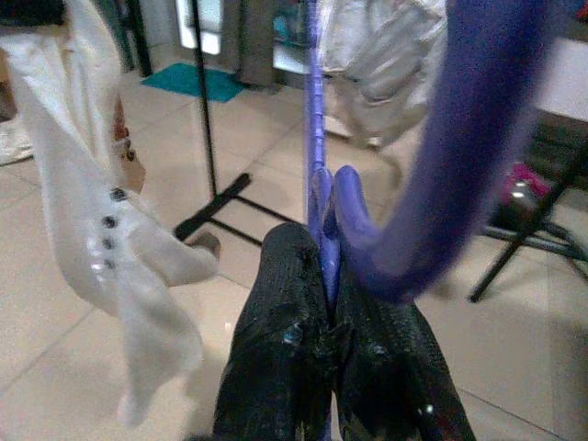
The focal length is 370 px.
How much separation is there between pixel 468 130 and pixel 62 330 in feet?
3.461

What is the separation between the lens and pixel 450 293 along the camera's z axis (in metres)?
0.967

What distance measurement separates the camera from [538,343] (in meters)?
0.869

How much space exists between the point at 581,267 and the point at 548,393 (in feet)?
1.370

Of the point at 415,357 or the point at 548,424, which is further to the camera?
the point at 548,424

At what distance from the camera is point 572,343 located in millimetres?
869

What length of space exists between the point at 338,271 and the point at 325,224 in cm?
1.1

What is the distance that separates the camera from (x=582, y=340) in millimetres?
874

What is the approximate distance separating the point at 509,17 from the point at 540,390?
99.4 centimetres

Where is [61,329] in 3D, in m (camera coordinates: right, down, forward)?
(-0.555, 0.270, 0.896)

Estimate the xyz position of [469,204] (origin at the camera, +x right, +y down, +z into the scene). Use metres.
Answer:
(0.029, -0.002, 0.060)

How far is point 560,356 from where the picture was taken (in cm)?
84.9

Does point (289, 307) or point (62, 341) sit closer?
point (289, 307)

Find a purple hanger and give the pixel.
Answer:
[459, 138]

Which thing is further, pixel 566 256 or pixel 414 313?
pixel 566 256

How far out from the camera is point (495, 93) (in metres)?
0.056

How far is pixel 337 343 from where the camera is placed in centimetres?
6.1

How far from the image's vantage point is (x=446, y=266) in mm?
61
